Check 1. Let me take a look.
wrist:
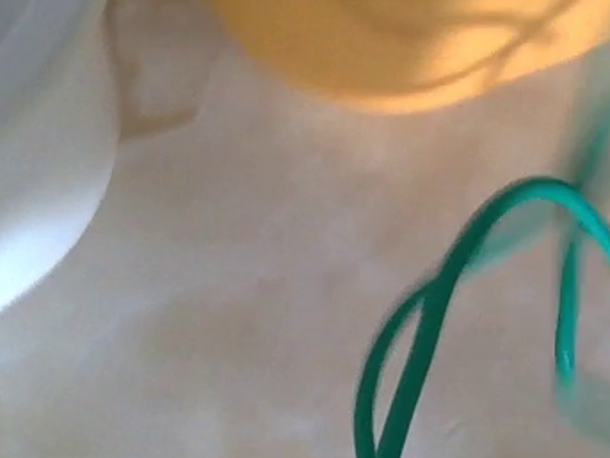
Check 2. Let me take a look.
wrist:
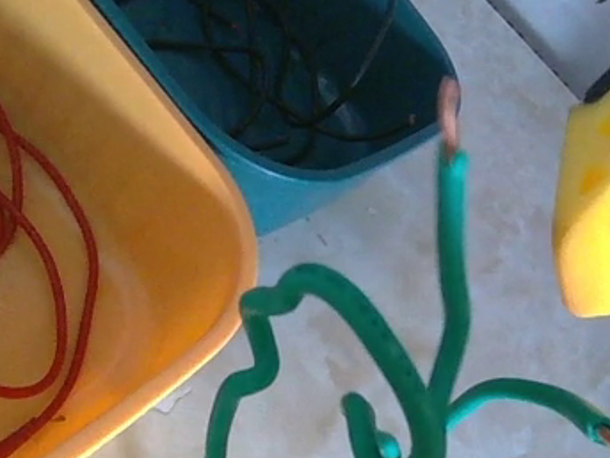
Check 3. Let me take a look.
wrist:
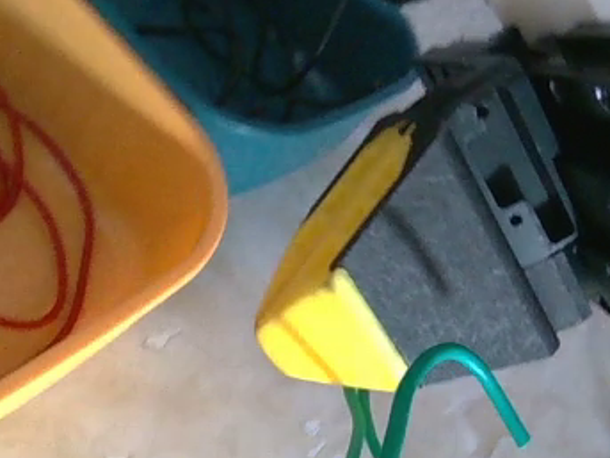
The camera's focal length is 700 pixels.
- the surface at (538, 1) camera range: 15.7 centimetres
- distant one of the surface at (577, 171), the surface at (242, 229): The surface at (242, 229)
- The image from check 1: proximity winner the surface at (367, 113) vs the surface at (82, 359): The surface at (82, 359)
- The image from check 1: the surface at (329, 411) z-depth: 12.8 centimetres
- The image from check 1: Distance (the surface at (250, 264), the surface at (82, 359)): 3.5 centimetres
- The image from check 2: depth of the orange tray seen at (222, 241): 21.8 centimetres
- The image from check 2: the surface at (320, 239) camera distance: 32.7 centimetres
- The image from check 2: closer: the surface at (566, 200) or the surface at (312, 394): The surface at (566, 200)
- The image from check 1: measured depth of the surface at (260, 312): 13.5 centimetres
